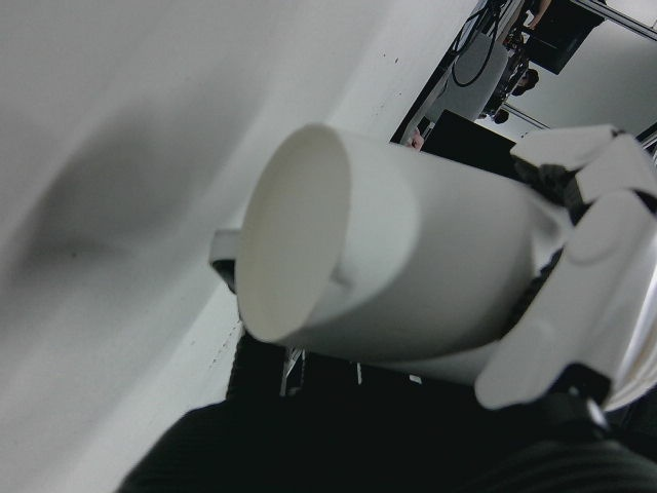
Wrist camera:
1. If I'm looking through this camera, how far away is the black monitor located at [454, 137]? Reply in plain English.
Roughly 68.7 centimetres.
